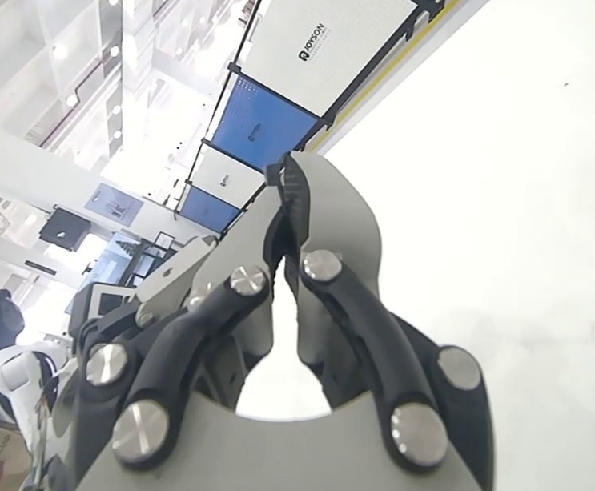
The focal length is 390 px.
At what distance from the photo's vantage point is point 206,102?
5.925m

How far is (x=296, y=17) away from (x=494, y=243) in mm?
2670

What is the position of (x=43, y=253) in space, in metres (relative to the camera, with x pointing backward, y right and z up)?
(-5.112, -3.550, -0.072)

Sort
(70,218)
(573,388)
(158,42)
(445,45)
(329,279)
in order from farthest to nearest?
1. (158,42)
2. (70,218)
3. (445,45)
4. (573,388)
5. (329,279)

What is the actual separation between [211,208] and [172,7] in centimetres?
361.6

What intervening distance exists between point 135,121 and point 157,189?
1351 mm

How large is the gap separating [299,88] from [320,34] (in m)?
0.548

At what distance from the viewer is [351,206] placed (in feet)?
0.350

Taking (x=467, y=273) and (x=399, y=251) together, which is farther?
(x=399, y=251)

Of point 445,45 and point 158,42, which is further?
point 158,42

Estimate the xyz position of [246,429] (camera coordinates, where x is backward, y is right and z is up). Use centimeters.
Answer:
(-6.9, -0.9, -3.1)

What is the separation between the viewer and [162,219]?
4.560m

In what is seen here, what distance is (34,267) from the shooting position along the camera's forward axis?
507.6 cm

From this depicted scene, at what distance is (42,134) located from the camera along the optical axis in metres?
5.302

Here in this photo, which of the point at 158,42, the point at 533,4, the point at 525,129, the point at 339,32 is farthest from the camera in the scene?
the point at 158,42

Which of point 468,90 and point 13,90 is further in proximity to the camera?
point 13,90

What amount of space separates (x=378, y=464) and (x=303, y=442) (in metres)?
0.012

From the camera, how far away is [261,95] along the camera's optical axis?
10.064ft

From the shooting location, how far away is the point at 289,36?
2.509 m

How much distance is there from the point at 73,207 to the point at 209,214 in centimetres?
169.8

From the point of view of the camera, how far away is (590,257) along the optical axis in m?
0.200

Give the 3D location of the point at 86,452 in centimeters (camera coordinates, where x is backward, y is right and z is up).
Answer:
(-7.0, -3.7, -3.6)

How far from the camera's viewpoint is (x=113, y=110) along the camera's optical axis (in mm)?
5979
